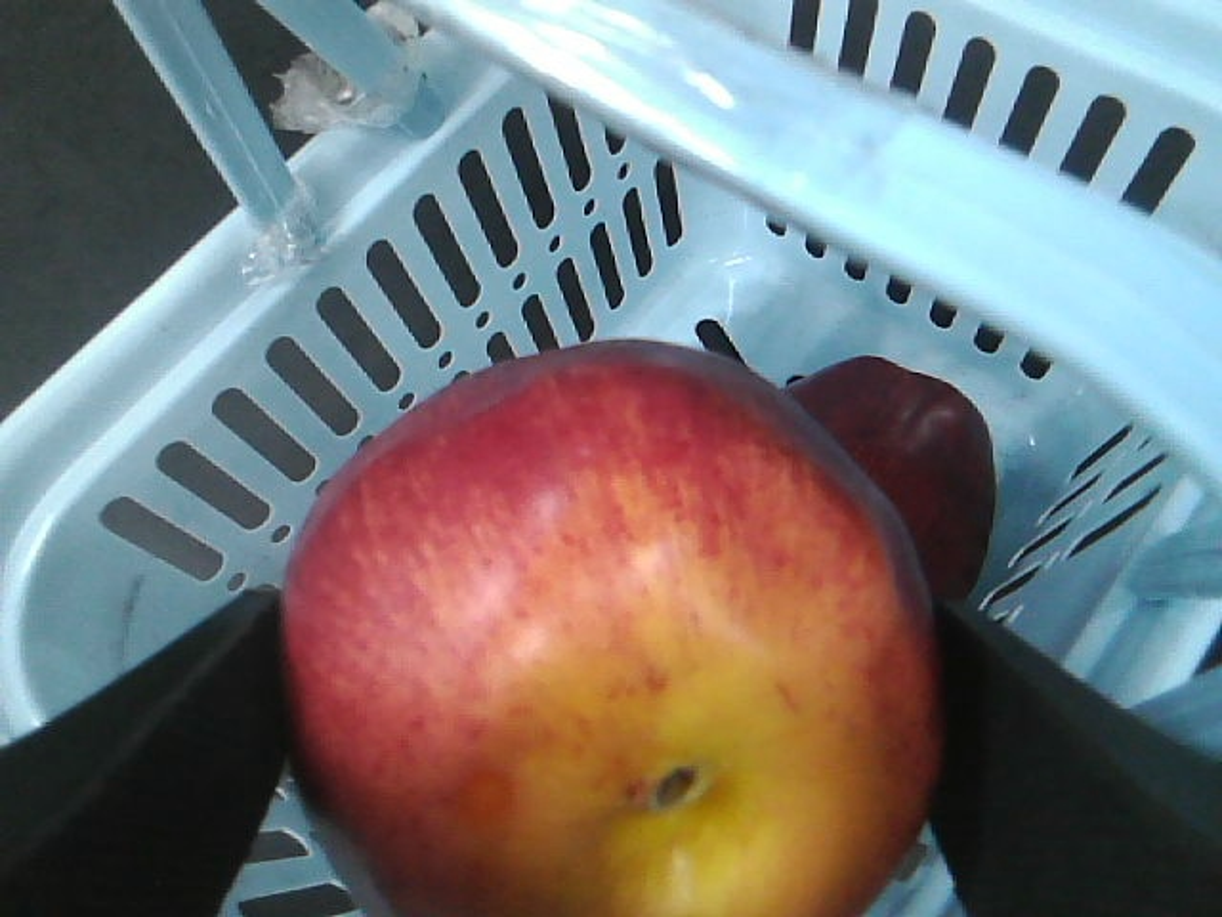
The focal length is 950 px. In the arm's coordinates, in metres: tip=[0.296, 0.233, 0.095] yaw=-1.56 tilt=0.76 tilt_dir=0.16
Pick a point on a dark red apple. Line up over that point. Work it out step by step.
Dark red apple: at (913, 459)
Where the gripper would land: (612, 666)
Gap right in the picture ≈ 0.064 m
Gap up in the picture ≈ 0.068 m
Picture right, in the arm's axes = (cos(yaw), sin(yaw)) = (cos(-1.56), sin(-1.56)) = (0.011, -1.000)
Picture up, in the arm's axes = (-sin(yaw), cos(yaw)) = (1.000, 0.011)
Move = gap right × picture right + gap up × picture up = 0.064 × (0.011, -1.000) + 0.068 × (1.000, 0.011) = (0.069, -0.063) m
Target = tip + move = (0.296, 0.233) + (0.069, -0.063) = (0.365, 0.170) m
Length of the move = √(0.069² + (-0.063)²) = 0.093 m
Lined up before moving (within 0.02 m)? 0.093 ≥ 0.02, so no
